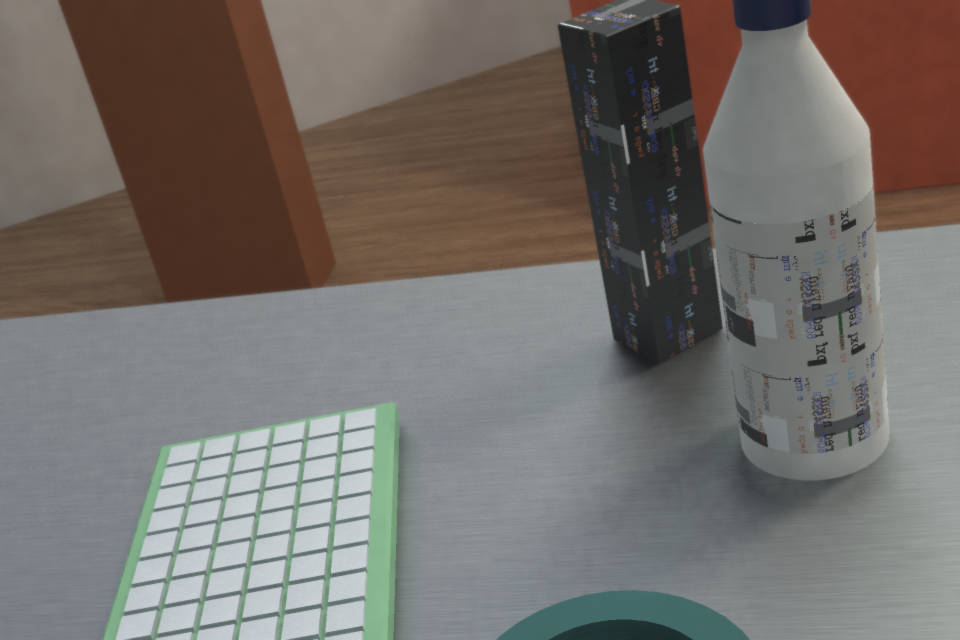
nearer item, the box at (643,173) vs the spot at pixel (46,131) = The box at (643,173).
the spot at pixel (82,214) distance from viewpoint = 316.1 cm.
distance from camera to the bottle at (797,253) = 54.9 cm.
distance the bottle at (797,253) to the spot at pixel (82,214) = 283.1 cm.
the spot at pixel (893,295) depth (from camera) = 72.9 cm.
